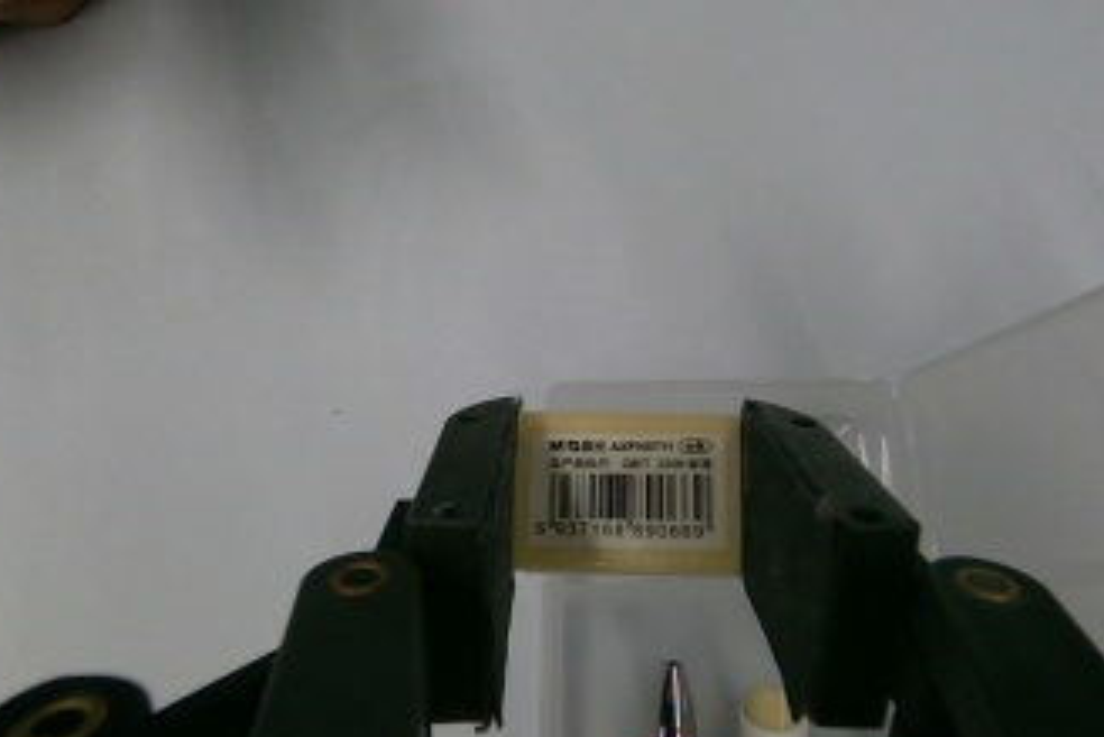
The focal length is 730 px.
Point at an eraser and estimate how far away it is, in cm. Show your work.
Position in the image: (634, 496)
Edges: (627, 415), (627, 570)
Apparent span = 570 - 415 = 155 px
Actual span ~ 1.8 cm
Depth = focal length * actual span / apparent span = 730 * 1.8 / 155 = 8.5 cm
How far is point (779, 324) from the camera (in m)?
0.177
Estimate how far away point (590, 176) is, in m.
0.196
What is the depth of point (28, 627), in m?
0.171
